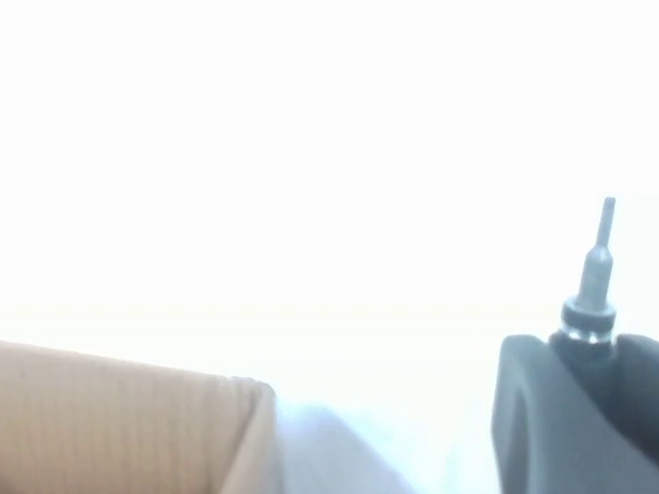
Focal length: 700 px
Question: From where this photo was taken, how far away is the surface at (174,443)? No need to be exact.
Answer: 11 inches.

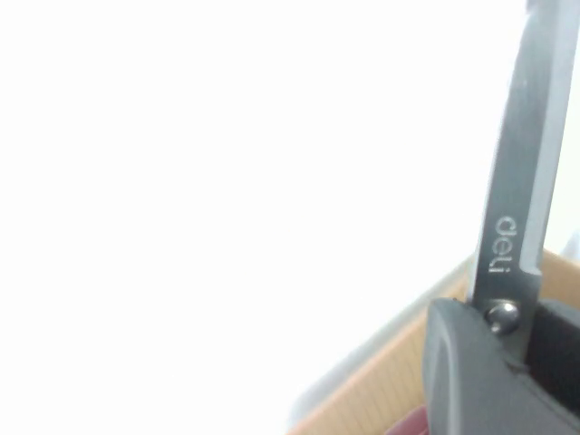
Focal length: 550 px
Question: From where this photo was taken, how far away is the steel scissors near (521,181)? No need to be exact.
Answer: 4 inches.

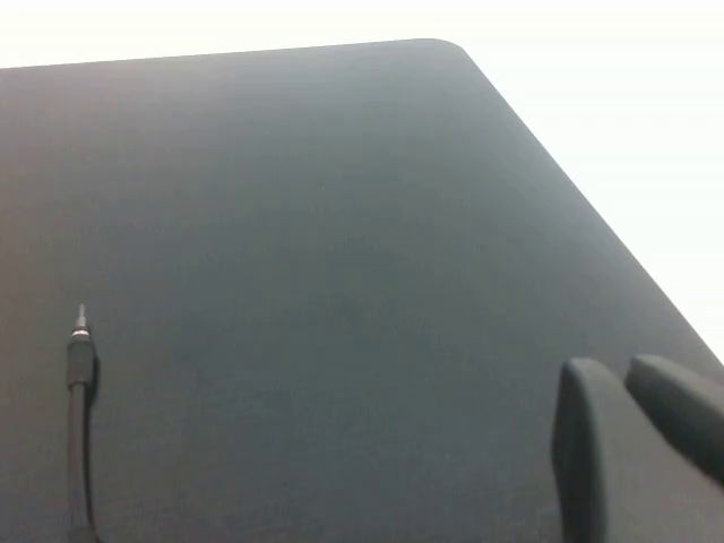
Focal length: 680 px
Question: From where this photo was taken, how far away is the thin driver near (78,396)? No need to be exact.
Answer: 12 inches.

